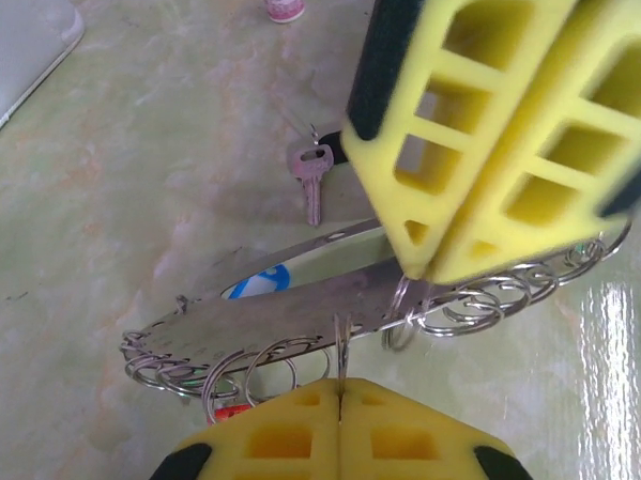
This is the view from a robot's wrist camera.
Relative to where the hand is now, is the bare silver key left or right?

left

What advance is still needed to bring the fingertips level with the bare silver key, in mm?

164 mm

